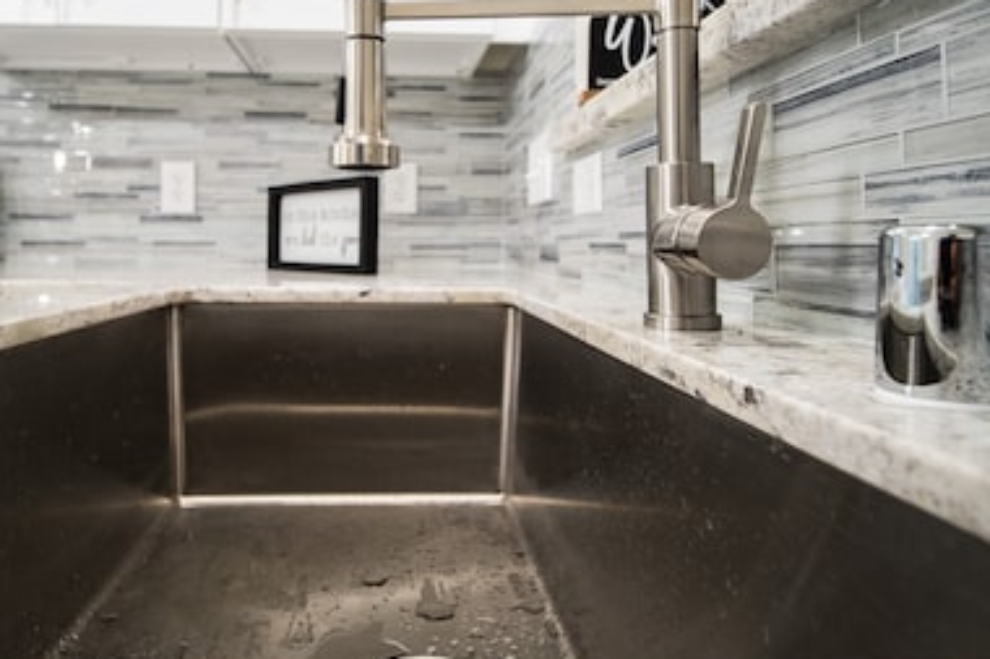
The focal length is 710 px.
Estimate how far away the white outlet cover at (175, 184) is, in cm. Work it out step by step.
Opposite edges: (177, 160), (177, 215)
Real size ≈ 14.3 cm
Size in the image = 215 - 160 = 55 px
Depth = focal length · real size / size in the image = 710 · 14.3 / 55 = 184.6 cm
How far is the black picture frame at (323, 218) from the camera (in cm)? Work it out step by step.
Opposite edges: (266, 225), (379, 225)
Real size ≈ 23.0 cm
Size in the image = 379 - 266 = 113 px
Depth = focal length · real size / size in the image = 710 · 23.0 / 113 = 144.5 cm
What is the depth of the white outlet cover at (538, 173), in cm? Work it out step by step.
Opposite edges: (540, 133), (539, 205)
Real size ≈ 14.8 cm
Size in the image = √((540 - 539)² + (205 - 133)²) = 72 px
Depth = focal length · real size / size in the image = 710 · 14.8 / 72 = 145.9 cm
